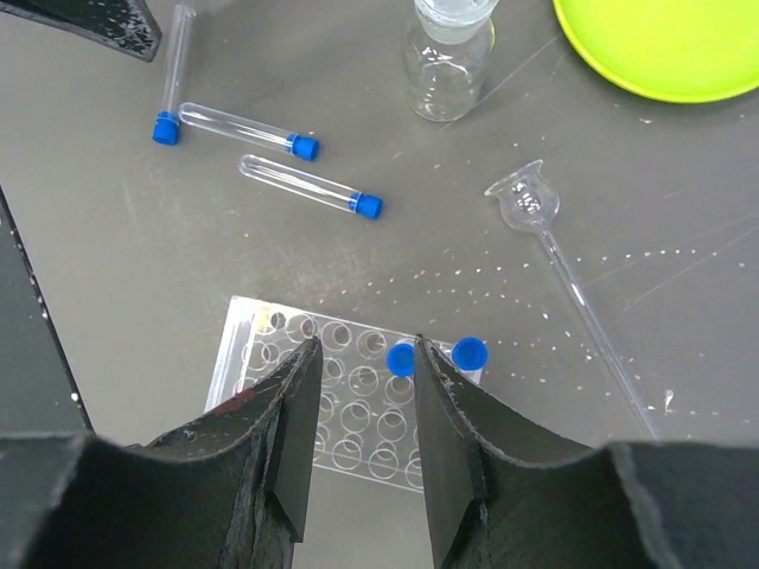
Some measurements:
From which side should air be blown at the lime-green plate @ (668, 50) to move it away from the photo's middle, right or left?
Answer: left
Is less or more of the lime-green plate @ (668, 50) found on the photo's right half than on its left half?
Answer: more
